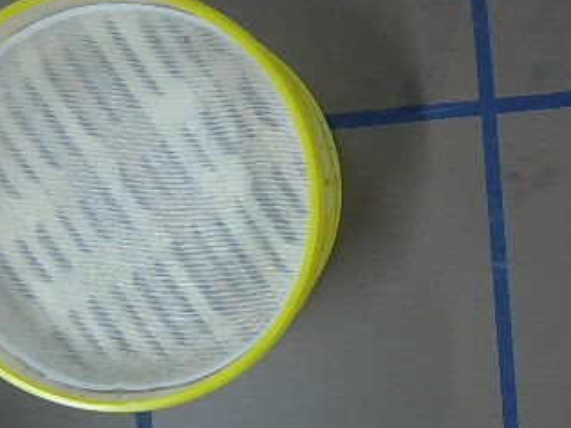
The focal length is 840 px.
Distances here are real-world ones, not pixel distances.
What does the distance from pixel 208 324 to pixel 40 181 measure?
121 mm

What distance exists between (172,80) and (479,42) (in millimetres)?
199

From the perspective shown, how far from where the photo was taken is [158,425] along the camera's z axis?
57.4cm

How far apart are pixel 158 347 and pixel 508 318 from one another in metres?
0.23

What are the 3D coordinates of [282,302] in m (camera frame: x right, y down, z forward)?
(-0.001, 0.049, 0.464)

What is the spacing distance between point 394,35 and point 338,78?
0.05 meters

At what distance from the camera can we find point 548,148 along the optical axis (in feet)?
1.73

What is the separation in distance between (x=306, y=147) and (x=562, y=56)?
205 millimetres

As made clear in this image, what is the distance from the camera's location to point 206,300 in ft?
1.55

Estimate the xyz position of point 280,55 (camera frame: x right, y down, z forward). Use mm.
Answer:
(-2, -103, 547)

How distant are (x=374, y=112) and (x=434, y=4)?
7.9cm

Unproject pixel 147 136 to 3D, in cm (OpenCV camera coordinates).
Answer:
(-7.5, -4.3, 47.4)

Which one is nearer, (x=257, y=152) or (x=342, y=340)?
(x=257, y=152)

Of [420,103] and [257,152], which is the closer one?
[257,152]

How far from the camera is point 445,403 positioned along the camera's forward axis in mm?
547

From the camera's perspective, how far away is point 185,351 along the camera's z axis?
0.47m

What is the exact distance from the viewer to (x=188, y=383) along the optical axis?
17.90 inches

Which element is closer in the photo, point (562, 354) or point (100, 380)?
point (100, 380)

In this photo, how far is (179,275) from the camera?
1.559 feet

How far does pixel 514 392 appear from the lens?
1.771 feet

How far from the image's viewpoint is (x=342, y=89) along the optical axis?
0.54 m
